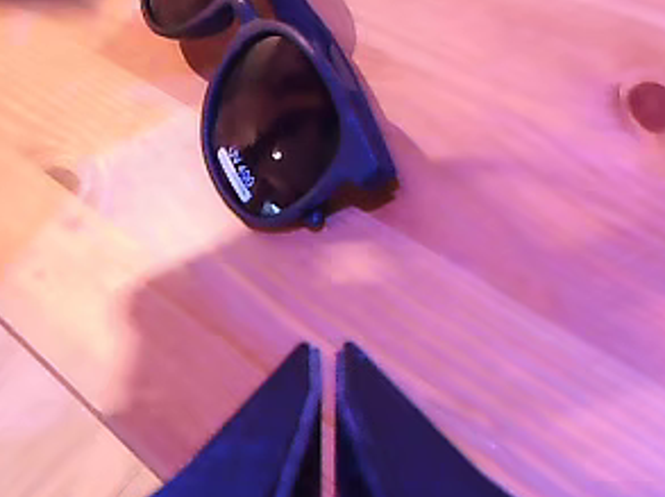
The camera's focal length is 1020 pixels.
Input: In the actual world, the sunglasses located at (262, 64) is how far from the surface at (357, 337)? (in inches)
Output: Approx. 3.3 in
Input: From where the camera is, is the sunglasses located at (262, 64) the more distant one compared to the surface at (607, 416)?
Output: Yes
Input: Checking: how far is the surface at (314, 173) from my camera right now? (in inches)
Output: Approx. 10.9 in
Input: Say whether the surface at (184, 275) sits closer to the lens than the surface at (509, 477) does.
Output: No
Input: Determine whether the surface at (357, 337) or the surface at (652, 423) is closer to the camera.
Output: The surface at (652, 423)
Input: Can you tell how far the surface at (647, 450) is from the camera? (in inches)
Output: Approx. 8.9 in
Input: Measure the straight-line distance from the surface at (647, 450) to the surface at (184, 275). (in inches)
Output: Approx. 5.2 in
